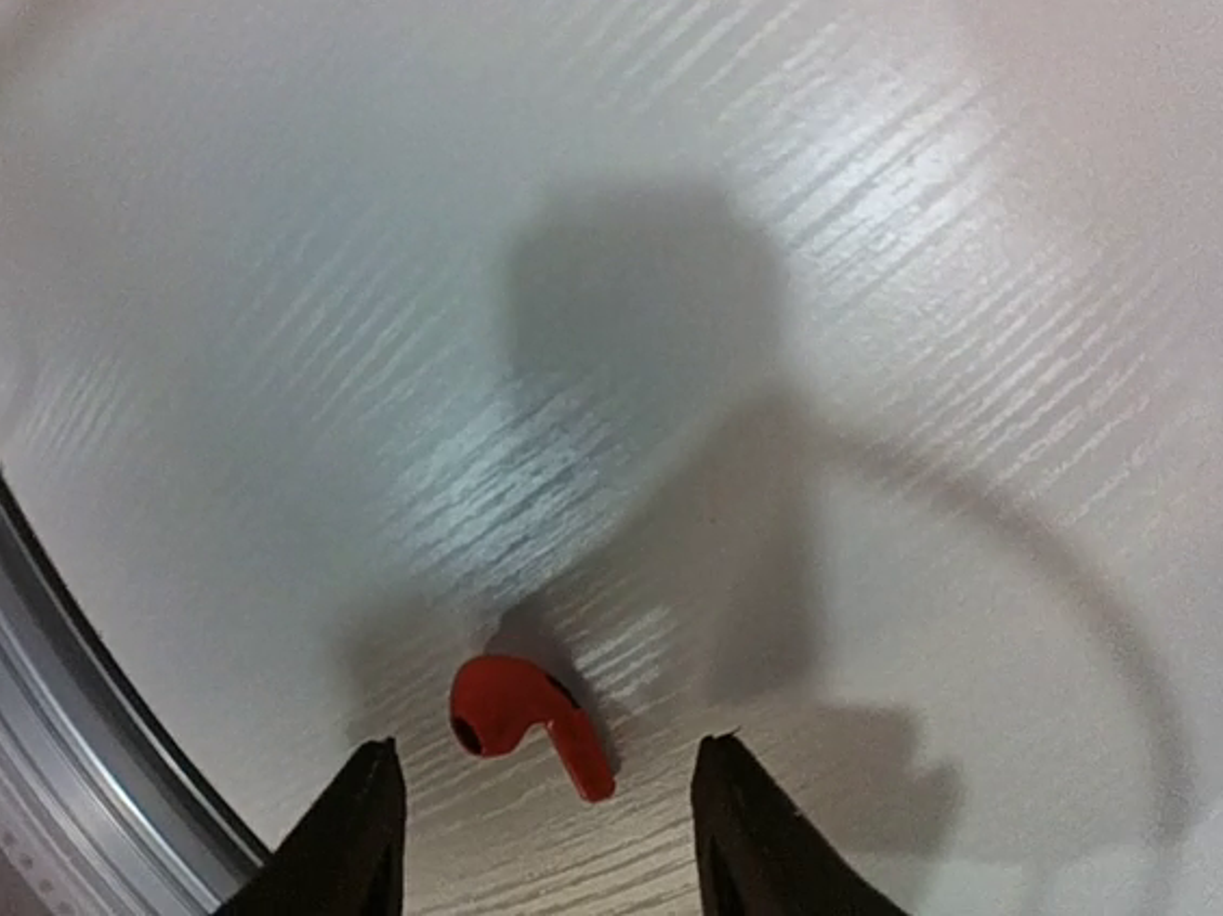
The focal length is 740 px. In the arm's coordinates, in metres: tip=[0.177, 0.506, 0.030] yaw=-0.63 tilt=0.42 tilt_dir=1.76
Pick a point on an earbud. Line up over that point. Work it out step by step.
Earbud: pixel (501, 694)
Going straight down, the gripper lands at: (571, 731)
Error right in the image ≈ -0.009 m
Error up in the image ≈ 0.008 m
Image right, in the arm's axes = (cos(yaw), sin(yaw)) = (cos(-0.63), sin(-0.63)) = (0.808, -0.589)
Image up, in the arm's axes = (-sin(yaw), cos(yaw)) = (0.589, 0.808)
Move = error right × image right + error up × image up = -0.009 × (0.808, -0.589) + 0.008 × (0.589, 0.808) = (-0.003, 0.012) m
Goal = tip + move = (0.177, 0.506) + (-0.003, 0.012) = (0.174, 0.518) m
Distance to move = √((-0.003)² + 0.012²) = 0.012 m
Lined up before moving (within 0.02 m)? 0.012 < 0.02, so yes
